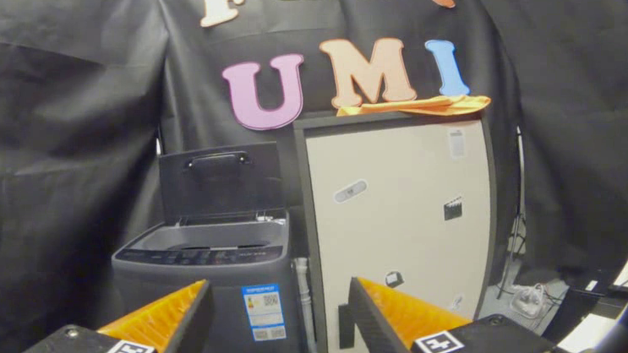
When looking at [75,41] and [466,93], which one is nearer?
[75,41]

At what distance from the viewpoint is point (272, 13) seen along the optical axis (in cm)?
86.7

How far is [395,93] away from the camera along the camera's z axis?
3.026 feet

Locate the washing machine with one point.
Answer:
(212, 293)

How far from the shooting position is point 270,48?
879mm

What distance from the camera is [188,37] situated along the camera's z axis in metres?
0.83

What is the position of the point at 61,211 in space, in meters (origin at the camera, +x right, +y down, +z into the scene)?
(-0.573, 0.101, 0.434)

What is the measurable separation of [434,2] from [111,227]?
1.56 metres

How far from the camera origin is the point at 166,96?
2.662 feet

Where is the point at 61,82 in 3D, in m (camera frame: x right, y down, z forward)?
(-0.623, -0.270, 0.434)

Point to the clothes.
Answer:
[416, 105]

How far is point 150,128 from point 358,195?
722 mm

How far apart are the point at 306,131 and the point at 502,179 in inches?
39.44

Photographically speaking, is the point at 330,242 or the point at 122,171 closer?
the point at 330,242

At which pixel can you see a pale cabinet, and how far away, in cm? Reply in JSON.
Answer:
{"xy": [399, 234], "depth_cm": 39.5}

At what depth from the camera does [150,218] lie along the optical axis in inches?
28.35

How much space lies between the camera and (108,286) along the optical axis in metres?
0.54

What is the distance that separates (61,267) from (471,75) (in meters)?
1.54

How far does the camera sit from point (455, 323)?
90mm

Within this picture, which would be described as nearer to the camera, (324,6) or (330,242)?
(330,242)
